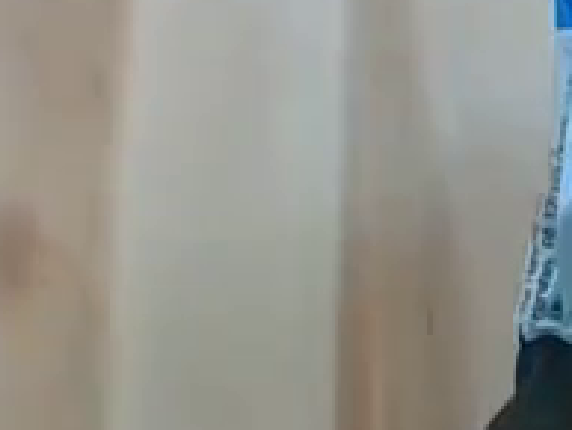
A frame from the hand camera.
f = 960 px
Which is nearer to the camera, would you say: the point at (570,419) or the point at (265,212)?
the point at (570,419)
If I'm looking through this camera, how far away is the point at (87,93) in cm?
20.3 cm
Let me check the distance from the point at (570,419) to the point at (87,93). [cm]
14.3 cm
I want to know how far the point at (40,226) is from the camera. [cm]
20.2 cm
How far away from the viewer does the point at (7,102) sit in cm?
20.4 cm
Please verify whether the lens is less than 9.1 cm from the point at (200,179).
no
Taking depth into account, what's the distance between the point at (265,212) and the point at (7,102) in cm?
5.4 cm
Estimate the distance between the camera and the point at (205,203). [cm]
19.9 cm
